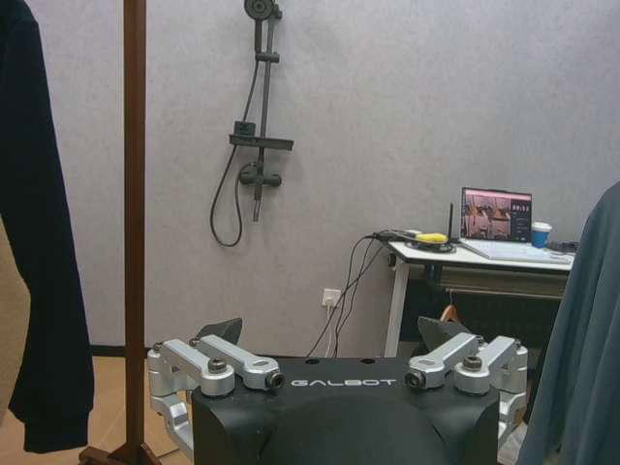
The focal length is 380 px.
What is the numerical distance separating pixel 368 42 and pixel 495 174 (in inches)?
34.36

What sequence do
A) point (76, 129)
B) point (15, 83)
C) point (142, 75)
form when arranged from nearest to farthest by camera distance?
point (15, 83)
point (142, 75)
point (76, 129)

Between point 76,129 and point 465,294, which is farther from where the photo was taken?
point 76,129

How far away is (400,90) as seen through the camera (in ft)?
5.765

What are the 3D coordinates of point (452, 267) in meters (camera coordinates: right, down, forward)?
(0.543, 0.112, 1.471)

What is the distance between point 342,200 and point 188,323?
0.976m

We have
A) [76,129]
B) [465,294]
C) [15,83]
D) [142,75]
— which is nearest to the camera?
[15,83]

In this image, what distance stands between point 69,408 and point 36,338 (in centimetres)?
11.7

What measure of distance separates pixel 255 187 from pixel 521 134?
4.256 ft

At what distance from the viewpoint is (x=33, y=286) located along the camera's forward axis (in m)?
0.478

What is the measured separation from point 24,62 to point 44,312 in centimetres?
30.9

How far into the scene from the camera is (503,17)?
172.3 centimetres

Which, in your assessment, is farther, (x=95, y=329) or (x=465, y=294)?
(x=95, y=329)

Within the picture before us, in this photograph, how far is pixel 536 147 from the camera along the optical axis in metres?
1.844

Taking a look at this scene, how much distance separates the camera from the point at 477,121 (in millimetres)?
1803

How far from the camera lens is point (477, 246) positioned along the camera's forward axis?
5.176ft

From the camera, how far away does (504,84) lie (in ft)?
5.836

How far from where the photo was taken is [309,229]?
6.078ft

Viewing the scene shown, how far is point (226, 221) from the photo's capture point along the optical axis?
5.966ft

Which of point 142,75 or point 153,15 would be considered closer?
point 142,75

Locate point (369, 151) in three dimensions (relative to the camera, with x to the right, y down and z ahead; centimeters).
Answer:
(27.1, -41.1, 180.1)

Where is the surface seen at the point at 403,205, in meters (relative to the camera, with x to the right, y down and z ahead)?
(0.445, -0.160, 1.859)

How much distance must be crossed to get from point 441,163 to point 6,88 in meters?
1.706
